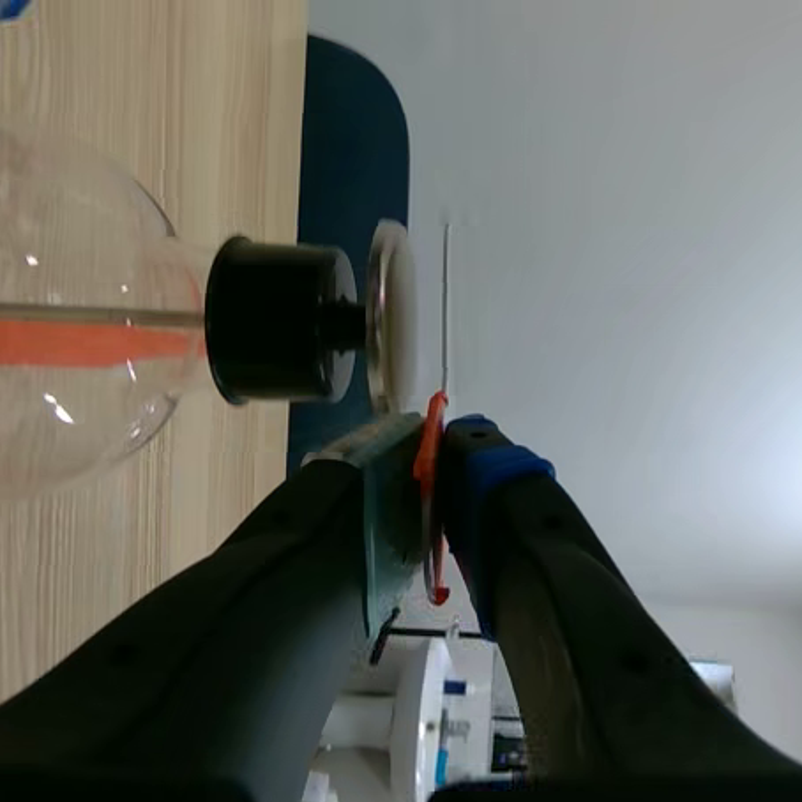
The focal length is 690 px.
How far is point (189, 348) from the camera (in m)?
0.156
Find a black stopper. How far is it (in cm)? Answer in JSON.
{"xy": [285, 322], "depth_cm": 14.7}
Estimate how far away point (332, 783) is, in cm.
214.4
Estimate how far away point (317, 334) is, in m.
0.148
